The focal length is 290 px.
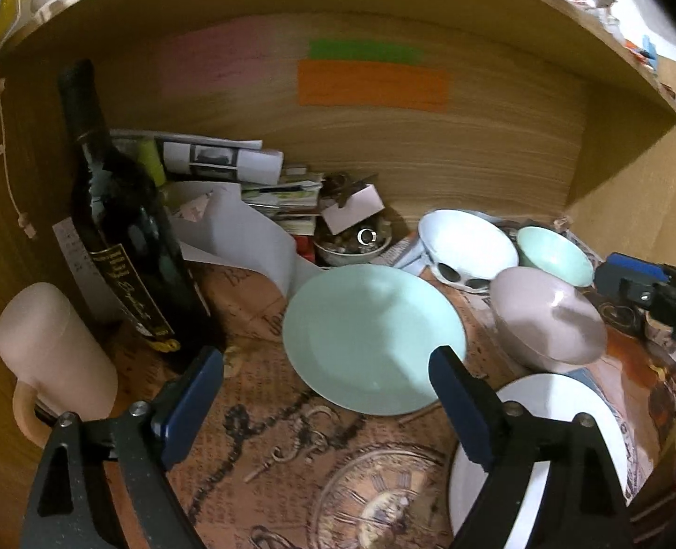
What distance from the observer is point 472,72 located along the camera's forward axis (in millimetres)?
296

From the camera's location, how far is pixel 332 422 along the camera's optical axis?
21.4 centimetres

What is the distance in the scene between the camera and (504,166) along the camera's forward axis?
39.5cm

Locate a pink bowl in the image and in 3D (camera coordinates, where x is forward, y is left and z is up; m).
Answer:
[547, 323], at (0.287, -0.263, -0.062)

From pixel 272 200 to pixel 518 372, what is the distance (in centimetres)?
30.5

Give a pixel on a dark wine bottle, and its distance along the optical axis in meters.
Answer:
(124, 229), 0.150 meters

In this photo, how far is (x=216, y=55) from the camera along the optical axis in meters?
0.253

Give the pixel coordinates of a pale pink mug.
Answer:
(49, 347)

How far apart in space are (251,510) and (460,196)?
0.481 m

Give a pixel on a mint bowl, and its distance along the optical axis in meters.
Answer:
(556, 253), 0.377 meters

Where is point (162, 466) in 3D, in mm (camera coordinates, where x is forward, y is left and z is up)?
(51, 44, -50)

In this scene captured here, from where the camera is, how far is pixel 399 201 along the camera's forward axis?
419 mm

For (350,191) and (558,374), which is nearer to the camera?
(558,374)

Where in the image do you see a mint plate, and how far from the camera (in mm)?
(373,337), 287 mm

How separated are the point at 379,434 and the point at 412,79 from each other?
40.2 centimetres

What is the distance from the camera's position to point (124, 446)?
4.8cm

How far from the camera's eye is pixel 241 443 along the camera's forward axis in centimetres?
19.6

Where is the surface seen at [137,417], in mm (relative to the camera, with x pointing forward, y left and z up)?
(60, 57, -42)

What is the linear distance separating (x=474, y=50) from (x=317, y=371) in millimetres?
449

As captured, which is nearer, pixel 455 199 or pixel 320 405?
pixel 320 405

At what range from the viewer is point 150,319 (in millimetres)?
189

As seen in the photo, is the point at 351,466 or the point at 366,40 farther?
the point at 366,40

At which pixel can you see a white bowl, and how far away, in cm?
(467,244), 39.5 cm
